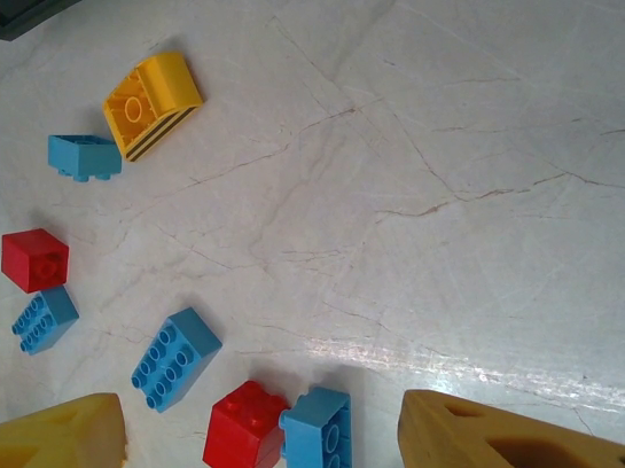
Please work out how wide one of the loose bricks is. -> 3 cm
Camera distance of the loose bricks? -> 26 cm
